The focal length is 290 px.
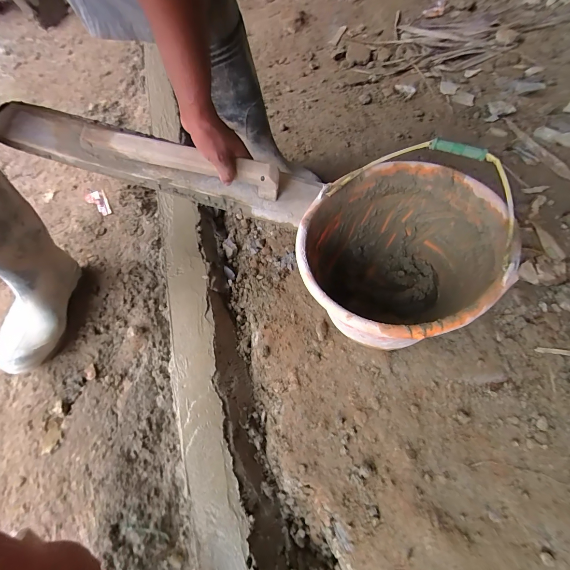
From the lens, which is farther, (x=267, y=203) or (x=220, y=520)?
(x=267, y=203)

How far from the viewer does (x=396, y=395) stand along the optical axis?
1.657ft

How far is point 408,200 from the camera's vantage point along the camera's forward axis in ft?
1.729

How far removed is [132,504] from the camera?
502 millimetres

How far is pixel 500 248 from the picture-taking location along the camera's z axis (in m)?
0.390

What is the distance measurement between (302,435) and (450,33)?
1452mm

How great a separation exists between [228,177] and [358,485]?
0.532 meters

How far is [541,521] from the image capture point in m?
0.423

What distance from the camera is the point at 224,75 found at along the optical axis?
1.688 feet

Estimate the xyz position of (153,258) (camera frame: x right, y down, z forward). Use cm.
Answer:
(-33.3, -6.7, 73.9)

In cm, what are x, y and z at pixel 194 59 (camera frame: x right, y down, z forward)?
(-12.0, -29.9, 38.6)

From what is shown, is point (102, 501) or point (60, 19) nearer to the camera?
point (102, 501)

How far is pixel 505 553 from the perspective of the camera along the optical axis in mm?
410

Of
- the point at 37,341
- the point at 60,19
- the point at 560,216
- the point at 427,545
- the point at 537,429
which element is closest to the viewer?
the point at 427,545

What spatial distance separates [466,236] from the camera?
1.570 ft

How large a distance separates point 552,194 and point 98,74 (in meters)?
1.595

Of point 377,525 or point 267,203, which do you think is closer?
point 377,525

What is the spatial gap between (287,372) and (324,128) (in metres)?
0.712

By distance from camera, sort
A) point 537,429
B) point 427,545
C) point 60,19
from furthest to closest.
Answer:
point 60,19 > point 537,429 > point 427,545

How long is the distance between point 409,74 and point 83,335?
1239 millimetres

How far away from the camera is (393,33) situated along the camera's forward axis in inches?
43.54

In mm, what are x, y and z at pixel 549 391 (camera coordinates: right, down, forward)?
(450, 181, 495)

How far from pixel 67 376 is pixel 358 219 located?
2.126 feet
